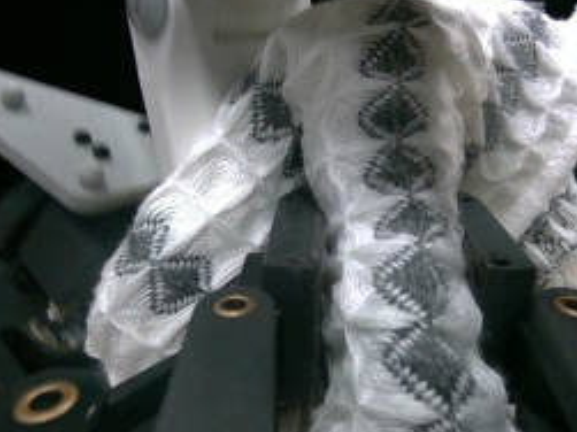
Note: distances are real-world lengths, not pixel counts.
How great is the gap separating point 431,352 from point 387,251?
1.5 cm

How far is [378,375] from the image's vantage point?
64mm

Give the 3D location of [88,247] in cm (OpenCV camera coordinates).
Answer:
(-4.9, 0.8, 12.9)

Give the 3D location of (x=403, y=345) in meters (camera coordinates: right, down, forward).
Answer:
(0.015, 0.017, 0.065)

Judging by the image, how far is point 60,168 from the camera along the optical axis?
0.122 m

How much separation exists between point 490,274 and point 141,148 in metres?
0.100

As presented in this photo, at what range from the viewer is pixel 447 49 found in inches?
3.01

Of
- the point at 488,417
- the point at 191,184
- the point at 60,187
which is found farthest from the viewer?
the point at 60,187

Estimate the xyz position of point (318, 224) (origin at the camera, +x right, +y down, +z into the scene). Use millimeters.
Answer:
(5, 1, 82)

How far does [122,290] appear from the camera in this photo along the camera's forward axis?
0.089m

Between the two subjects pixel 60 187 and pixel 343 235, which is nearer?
pixel 343 235

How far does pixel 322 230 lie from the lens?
0.268 feet

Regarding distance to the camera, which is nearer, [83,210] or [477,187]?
[477,187]

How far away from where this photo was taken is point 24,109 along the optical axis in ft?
0.430

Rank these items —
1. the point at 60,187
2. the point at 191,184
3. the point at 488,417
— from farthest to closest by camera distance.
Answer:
the point at 60,187
the point at 191,184
the point at 488,417

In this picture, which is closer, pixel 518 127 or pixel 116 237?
pixel 518 127

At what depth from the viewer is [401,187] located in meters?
0.075

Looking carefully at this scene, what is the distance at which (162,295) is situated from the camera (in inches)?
3.47

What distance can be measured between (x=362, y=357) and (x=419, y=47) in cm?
4.8

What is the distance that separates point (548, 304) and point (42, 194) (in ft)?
0.393

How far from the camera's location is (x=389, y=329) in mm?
66

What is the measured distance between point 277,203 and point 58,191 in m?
0.060

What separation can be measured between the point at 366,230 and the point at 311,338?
1.7 cm
